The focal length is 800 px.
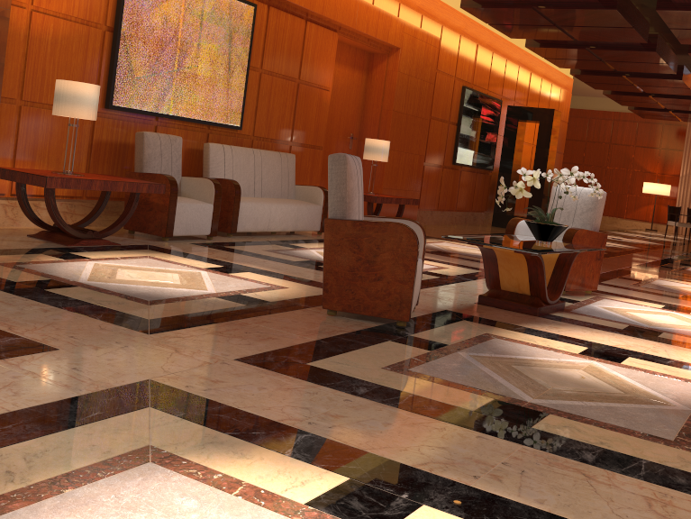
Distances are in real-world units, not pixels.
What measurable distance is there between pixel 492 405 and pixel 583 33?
9.70 metres

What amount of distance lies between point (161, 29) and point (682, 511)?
22.3 feet

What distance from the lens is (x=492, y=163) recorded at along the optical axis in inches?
635

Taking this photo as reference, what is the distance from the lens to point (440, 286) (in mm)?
6567

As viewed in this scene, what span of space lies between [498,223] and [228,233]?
9144mm

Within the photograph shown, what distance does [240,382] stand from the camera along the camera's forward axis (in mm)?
3198

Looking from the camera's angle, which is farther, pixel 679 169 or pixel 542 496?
pixel 679 169

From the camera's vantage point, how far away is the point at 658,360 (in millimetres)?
4660

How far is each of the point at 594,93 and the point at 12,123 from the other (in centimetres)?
2208

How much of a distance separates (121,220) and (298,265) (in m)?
1.52

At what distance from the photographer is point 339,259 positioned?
15.3ft

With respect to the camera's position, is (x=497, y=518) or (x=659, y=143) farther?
(x=659, y=143)

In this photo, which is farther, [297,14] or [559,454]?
[297,14]

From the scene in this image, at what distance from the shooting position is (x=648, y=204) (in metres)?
25.7

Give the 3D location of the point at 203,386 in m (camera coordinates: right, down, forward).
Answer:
(-0.54, 0.48, 3.09)

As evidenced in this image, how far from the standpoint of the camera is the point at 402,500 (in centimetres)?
227

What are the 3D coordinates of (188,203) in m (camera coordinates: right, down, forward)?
(-1.45, -0.52, 7.38)

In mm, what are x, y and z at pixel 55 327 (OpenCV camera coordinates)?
(-1317, 305, 3690)

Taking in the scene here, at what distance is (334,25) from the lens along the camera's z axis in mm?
10495

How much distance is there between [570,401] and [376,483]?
147 centimetres

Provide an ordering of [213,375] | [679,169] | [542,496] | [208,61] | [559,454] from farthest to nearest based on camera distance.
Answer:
1. [679,169]
2. [208,61]
3. [213,375]
4. [559,454]
5. [542,496]

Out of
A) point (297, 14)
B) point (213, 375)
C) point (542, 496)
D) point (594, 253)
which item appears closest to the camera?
point (542, 496)

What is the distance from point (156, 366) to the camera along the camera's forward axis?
3.28m
